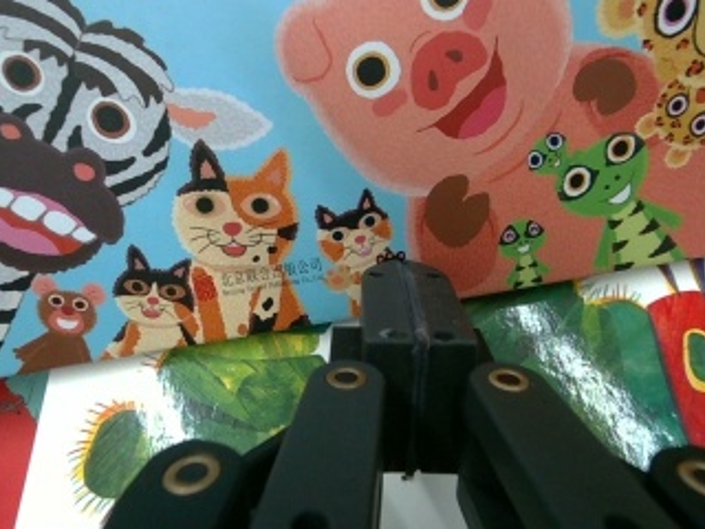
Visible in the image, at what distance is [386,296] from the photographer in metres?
0.09

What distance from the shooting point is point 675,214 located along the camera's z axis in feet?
0.38

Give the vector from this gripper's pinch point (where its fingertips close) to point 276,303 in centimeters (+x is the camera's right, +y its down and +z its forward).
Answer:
(-2.6, 0.0, 0.0)

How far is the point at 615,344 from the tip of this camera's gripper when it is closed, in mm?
58

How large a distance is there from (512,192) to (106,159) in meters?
0.09

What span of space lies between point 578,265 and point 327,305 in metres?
0.06

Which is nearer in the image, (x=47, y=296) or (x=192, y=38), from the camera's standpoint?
(x=192, y=38)

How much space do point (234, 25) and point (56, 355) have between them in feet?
0.29

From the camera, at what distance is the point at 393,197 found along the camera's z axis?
4.12 inches

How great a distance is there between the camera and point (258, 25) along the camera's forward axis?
0.09 metres

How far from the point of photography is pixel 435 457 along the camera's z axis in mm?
74

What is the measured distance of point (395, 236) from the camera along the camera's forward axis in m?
0.11

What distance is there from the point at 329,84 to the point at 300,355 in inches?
2.52

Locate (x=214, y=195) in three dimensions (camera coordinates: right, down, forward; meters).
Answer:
(-0.029, -0.015, 0.100)

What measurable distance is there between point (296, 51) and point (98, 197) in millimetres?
50

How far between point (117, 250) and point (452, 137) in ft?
0.25

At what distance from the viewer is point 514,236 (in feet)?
0.37

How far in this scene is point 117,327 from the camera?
4.42 inches

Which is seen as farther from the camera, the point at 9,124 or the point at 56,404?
the point at 56,404

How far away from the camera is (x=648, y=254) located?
119 mm

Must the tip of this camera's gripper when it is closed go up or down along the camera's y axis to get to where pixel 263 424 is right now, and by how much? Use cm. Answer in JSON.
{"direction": "down", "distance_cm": 2.8}

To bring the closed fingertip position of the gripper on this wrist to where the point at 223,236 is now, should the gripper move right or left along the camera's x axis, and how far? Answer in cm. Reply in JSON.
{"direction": "left", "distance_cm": 3.7}

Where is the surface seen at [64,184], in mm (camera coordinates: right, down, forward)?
(-58, -16, 96)

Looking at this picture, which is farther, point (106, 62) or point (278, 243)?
point (278, 243)

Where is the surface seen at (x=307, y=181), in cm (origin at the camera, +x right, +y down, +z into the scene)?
(-0.9, -1.7, 10.1)
